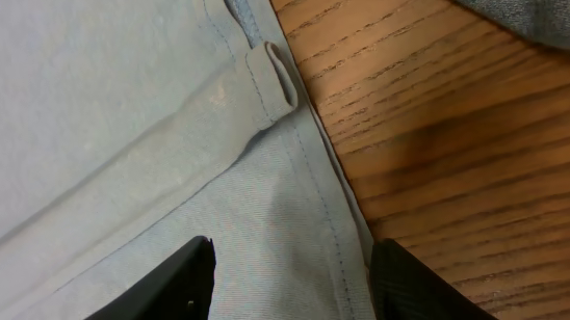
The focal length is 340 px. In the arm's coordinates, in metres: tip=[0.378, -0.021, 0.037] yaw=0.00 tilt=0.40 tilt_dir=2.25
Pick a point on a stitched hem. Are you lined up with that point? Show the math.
Stitched hem: pixel (319, 205)
Going straight down, the gripper lands at: (319, 204)
Error right in the picture: about 0.001 m
Error up in the picture: about 0.000 m
Picture right, in the arm's axes = (cos(yaw), sin(yaw)) = (cos(0.00), sin(0.00)) = (1.000, 0.000)
Picture up, in the arm's axes = (-sin(yaw), cos(yaw)) = (0.000, 1.000)
Move = error right * picture right + error up * picture up = 0.001 * (1.000, 0.000) + 0.000 * (0.000, 1.000) = (0.001, 0.000) m
New position = tip + move = (0.378, -0.021) + (0.001, 0.000) = (0.379, -0.021) m
Distance to move = sqrt(0.001^2 + 0.000^2) = 0.001 m
Lined up (within 0.02 m)? 0.001 < 0.02, so yes
